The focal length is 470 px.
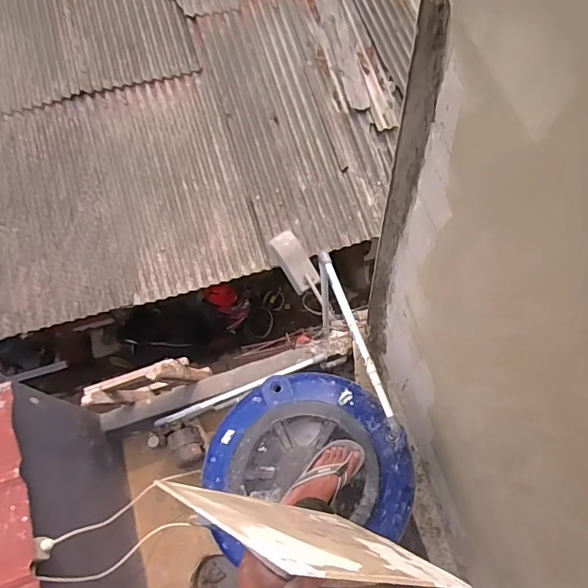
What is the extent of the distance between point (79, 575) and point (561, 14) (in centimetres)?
183.2

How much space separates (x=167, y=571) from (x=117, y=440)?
1.960 feet

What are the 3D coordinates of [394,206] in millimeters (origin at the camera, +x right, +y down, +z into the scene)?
(277, -232, 1271)

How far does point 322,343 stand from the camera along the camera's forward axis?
7.009ft

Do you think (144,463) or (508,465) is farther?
(144,463)

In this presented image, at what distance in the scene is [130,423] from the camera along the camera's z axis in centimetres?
207.0

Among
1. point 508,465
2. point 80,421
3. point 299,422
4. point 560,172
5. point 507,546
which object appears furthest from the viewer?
point 80,421

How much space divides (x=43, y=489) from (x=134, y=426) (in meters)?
0.710

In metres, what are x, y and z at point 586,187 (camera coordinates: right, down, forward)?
(0.342, -0.124, 0.524)

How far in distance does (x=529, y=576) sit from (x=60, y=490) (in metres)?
1.368

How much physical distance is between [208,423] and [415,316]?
112.4 cm

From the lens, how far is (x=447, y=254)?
0.990m

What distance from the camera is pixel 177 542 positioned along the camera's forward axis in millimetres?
1907

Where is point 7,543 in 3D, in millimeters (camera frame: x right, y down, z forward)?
(-757, 671, 1274)

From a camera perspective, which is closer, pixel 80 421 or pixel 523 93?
pixel 523 93

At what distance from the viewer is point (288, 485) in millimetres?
1243

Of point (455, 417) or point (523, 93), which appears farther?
point (455, 417)

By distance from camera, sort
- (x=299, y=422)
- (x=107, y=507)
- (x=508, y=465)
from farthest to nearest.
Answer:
(x=107, y=507), (x=299, y=422), (x=508, y=465)

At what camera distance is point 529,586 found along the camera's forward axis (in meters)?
1.005

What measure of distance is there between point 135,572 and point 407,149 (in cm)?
188.2

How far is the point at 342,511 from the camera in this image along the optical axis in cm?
121.9

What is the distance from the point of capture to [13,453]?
1376 mm

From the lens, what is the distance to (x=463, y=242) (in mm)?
895
